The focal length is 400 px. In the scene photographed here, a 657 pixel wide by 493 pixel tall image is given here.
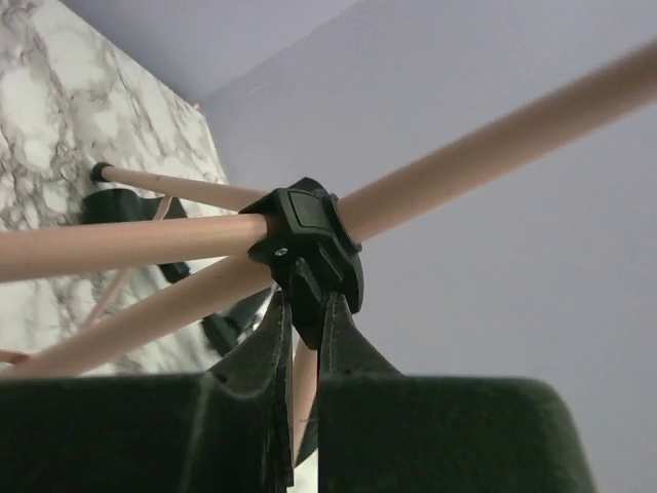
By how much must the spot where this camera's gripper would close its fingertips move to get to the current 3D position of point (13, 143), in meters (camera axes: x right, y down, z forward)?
(-0.250, -0.105, 0.171)

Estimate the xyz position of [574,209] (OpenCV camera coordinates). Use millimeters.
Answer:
(332, -55, 546)

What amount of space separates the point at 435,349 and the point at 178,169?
439 millimetres

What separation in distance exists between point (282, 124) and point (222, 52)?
15.7 centimetres

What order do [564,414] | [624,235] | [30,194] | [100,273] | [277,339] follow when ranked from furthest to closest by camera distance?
[624,235], [100,273], [30,194], [277,339], [564,414]

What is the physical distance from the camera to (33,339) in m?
0.27

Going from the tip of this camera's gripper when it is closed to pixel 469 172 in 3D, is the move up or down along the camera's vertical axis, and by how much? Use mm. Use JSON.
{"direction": "up", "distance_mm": 46}

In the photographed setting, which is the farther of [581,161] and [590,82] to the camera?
[581,161]

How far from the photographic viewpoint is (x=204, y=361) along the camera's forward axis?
42.1cm

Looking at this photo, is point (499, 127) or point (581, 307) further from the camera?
point (581, 307)

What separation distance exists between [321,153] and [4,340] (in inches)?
20.34

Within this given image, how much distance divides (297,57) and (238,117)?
15.3 centimetres

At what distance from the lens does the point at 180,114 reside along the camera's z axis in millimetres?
639

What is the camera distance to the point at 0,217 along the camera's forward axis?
0.927 feet

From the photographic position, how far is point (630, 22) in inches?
22.20

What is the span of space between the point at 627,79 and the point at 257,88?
70.0 cm

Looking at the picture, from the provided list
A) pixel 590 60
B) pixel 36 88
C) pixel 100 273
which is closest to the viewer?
pixel 100 273

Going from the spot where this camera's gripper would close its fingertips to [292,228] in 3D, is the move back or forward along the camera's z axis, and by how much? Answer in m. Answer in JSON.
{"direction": "back", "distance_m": 0.021}

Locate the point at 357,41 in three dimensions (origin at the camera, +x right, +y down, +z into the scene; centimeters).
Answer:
(4.5, -36.1, 69.4)

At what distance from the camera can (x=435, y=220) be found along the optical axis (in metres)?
0.60

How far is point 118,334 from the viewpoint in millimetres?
150

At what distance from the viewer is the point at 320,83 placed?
702 millimetres

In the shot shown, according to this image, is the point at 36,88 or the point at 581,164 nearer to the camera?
the point at 36,88

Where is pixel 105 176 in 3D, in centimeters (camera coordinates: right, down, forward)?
(-20.7, -6.7, 36.5)

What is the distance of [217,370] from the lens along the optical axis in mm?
80

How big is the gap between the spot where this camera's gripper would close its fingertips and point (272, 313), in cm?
3.1

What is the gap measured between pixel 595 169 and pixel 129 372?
0.61 meters
